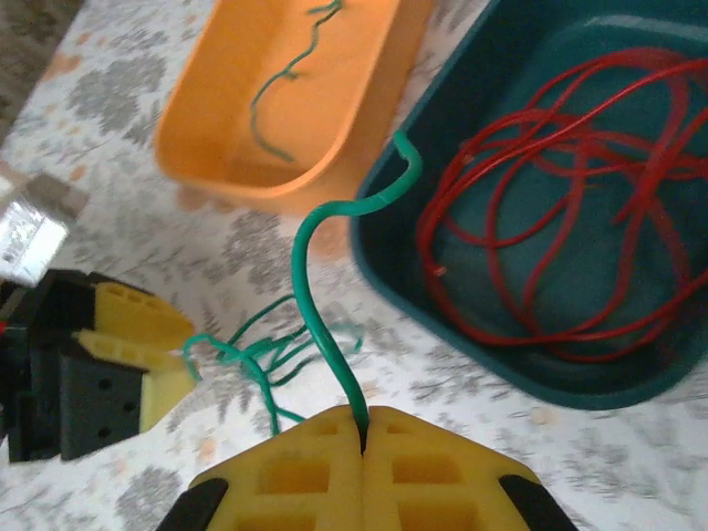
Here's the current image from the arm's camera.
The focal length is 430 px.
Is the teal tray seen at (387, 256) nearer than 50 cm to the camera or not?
yes

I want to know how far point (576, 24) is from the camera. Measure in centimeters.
27.5 cm

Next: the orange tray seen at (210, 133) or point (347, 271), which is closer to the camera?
point (347, 271)

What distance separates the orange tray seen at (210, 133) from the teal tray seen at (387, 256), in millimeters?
197 mm

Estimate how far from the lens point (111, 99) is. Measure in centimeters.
47.3 cm

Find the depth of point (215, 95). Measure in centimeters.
34.6 cm

